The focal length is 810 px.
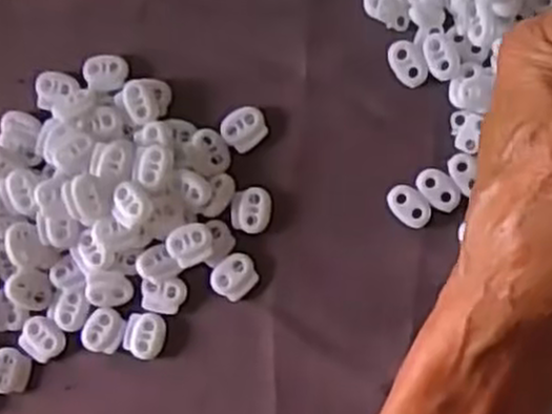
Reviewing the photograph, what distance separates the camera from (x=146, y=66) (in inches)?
16.67

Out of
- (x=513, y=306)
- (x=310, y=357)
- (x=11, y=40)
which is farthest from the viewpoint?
(x=11, y=40)

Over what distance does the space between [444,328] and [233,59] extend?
235 mm

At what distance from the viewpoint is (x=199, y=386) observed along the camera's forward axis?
1.299 feet

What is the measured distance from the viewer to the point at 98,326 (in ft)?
1.324

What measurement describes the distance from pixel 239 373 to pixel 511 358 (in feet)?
0.654

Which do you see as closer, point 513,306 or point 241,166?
point 513,306

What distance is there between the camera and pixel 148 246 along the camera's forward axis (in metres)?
0.402

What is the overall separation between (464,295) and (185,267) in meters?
0.205

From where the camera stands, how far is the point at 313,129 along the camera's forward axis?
400 mm

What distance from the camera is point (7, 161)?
0.414m

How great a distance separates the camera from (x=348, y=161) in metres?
0.397

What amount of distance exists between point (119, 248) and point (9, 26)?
13.1 centimetres

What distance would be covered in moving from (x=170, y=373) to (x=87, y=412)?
0.147 ft

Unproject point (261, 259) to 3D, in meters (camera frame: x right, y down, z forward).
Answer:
(-0.007, 0.025, 0.396)

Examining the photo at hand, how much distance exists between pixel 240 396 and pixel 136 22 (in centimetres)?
19.5

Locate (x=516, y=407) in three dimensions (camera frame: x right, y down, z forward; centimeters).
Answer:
(6.9, 5.7, 22.2)

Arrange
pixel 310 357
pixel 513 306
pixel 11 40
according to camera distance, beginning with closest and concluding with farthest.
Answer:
pixel 513 306 → pixel 310 357 → pixel 11 40

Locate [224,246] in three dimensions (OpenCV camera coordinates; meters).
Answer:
(-0.024, 0.019, 0.396)

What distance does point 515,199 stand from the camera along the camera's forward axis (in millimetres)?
200

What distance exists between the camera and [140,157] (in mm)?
397

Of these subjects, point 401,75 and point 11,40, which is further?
point 11,40
